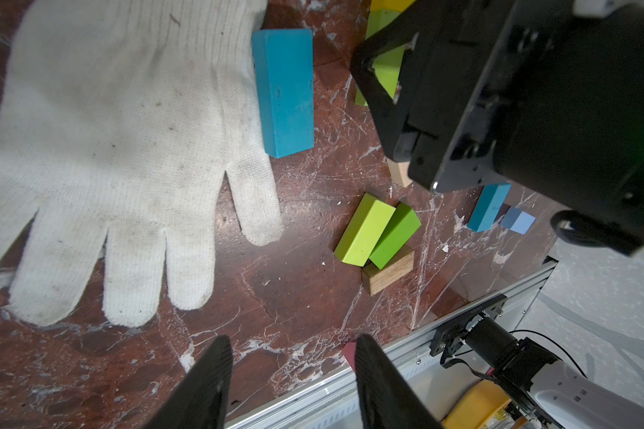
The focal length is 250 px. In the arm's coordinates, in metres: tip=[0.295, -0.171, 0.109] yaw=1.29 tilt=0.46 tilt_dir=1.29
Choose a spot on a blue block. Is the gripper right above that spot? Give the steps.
Blue block: at (281, 46)
Where the gripper would land: (232, 225)
Offset right in the image ≈ 0.032 m
Offset up in the image ≈ 0.100 m
Image right, in the arm's axes = (cos(yaw), sin(yaw)) = (cos(1.29), sin(1.29)) = (0.277, 0.961)
Image up, in the arm's axes = (-sin(yaw), cos(yaw)) = (-0.961, 0.277)
Move = offset right * image right + offset up * image up = 0.032 * (0.277, 0.961) + 0.100 * (-0.961, 0.277) = (-0.087, 0.058) m
Goal = tip + move = (0.295, -0.171) + (-0.087, 0.058) = (0.208, -0.113) m
Distance to move = sqrt((-0.087)^2 + 0.058^2) = 0.105 m
Lined up (within 0.02 m)? 0.105 >= 0.02, so no
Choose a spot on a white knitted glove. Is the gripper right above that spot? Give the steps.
White knitted glove: at (127, 121)
Where the gripper would land: (232, 225)
Offset right in the image ≈ -0.044 m
Offset up in the image ≈ 0.070 m
Image right, in the arm's axes = (cos(yaw), sin(yaw)) = (cos(1.29), sin(1.29)) = (0.277, 0.961)
Image up, in the arm's axes = (-sin(yaw), cos(yaw)) = (-0.961, 0.277)
Move = offset right * image right + offset up * image up = -0.044 * (0.277, 0.961) + 0.070 * (-0.961, 0.277) = (-0.079, -0.023) m
Goal = tip + move = (0.295, -0.171) + (-0.079, -0.023) = (0.216, -0.194) m
Distance to move = sqrt((-0.079)^2 + (-0.023)^2) = 0.082 m
Lined up (within 0.02 m)? 0.082 >= 0.02, so no
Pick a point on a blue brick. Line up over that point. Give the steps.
Blue brick: at (518, 220)
Where the gripper would land: (232, 225)
Offset right in the image ≈ 0.397 m
Offset up in the image ≈ -0.087 m (measured parallel to the ground, though from here the point appears above the landing spot)
Image right, in the arm's axes = (cos(yaw), sin(yaw)) = (cos(1.29), sin(1.29)) = (0.277, 0.961)
Image up, in the arm's axes = (-sin(yaw), cos(yaw)) = (-0.961, 0.277)
Move = offset right * image right + offset up * image up = 0.397 * (0.277, 0.961) + (-0.087) * (-0.961, 0.277) = (0.194, 0.357) m
Goal = tip + move = (0.295, -0.171) + (0.194, 0.357) = (0.489, 0.186) m
Distance to move = sqrt(0.194^2 + 0.357^2) = 0.406 m
Already lined up (within 0.02 m)? 0.406 >= 0.02, so no
